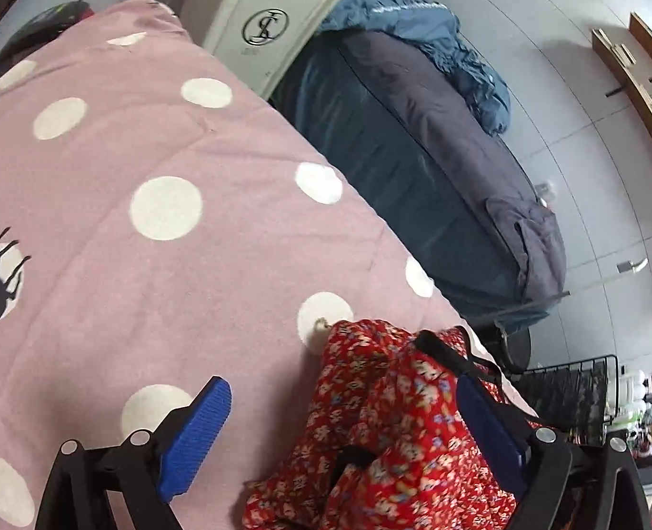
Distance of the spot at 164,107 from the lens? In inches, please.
It's about 11 in away.

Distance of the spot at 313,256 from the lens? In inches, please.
It's about 12 in away.

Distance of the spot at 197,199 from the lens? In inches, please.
It's about 10 in away.

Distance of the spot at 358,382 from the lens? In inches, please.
It's about 9 in away.

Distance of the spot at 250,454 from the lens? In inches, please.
It's about 8 in away.

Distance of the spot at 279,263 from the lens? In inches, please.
It's about 11 in away.

